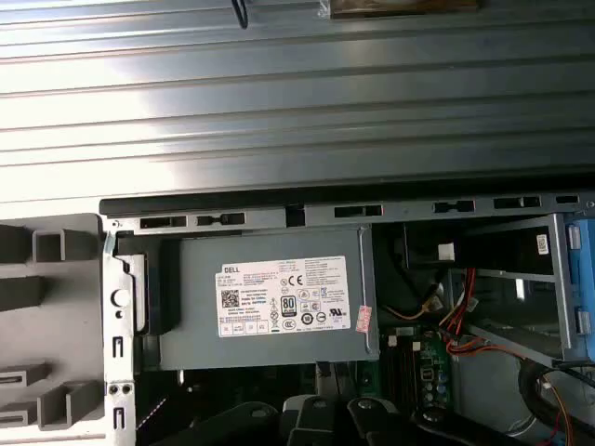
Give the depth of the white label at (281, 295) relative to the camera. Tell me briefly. Close to 217 millimetres.
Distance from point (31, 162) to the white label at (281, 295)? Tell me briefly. roughly 340 millimetres
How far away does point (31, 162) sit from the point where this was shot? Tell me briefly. It's about 386 millimetres away.
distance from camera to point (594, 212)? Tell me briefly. Somewhere near 212 millimetres.
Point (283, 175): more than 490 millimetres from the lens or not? no
